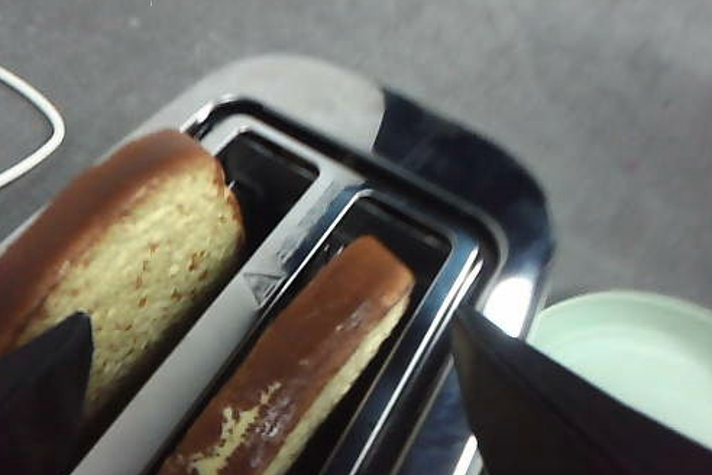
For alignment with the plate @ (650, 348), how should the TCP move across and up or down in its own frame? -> 228 millimetres to the right; 172 millimetres down
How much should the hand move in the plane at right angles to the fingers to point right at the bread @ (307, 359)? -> 7 millimetres to the right; 23 millimetres down
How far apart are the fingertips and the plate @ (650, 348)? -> 369 millimetres
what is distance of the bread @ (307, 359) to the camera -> 150 millimetres
